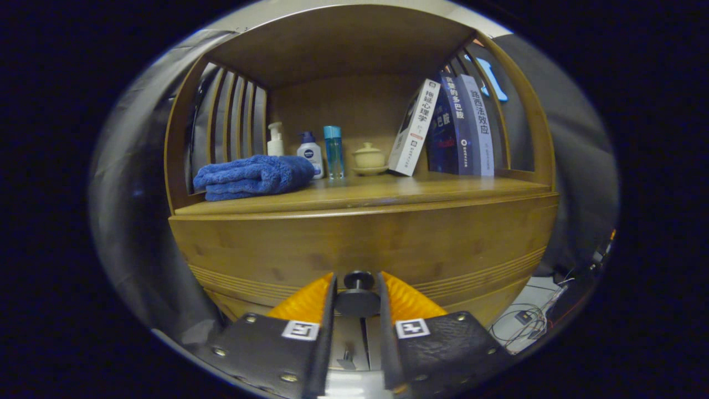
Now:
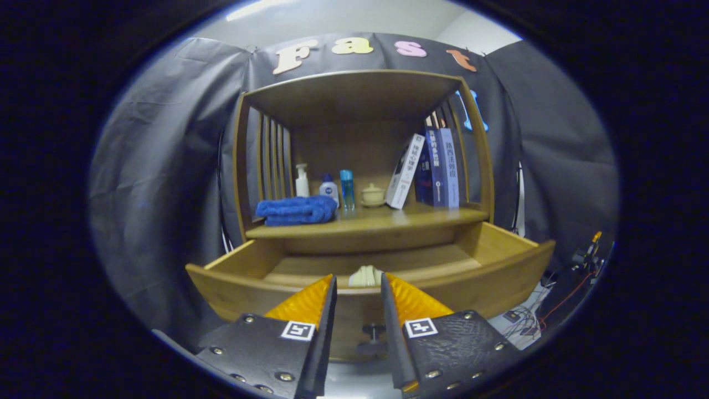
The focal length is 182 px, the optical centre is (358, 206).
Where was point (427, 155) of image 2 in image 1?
[446, 105]
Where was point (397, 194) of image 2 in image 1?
[404, 155]
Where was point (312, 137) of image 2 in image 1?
[294, 95]
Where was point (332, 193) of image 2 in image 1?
[313, 157]
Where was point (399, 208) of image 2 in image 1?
[407, 174]
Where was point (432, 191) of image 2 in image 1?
[457, 152]
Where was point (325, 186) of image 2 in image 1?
[304, 148]
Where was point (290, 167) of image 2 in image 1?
[264, 130]
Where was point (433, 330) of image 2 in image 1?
on the gripper
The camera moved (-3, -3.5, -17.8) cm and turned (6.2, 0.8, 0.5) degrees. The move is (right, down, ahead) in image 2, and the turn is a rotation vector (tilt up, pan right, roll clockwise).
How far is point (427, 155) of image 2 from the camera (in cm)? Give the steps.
In image 1: (446, 105)
Lens distortion: too large to triangulate
Estimated depth ≈ 49.1 cm
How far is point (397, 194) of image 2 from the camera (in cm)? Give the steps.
In image 1: (404, 155)
Lens distortion: too large to triangulate
Estimated depth ≈ 50.1 cm
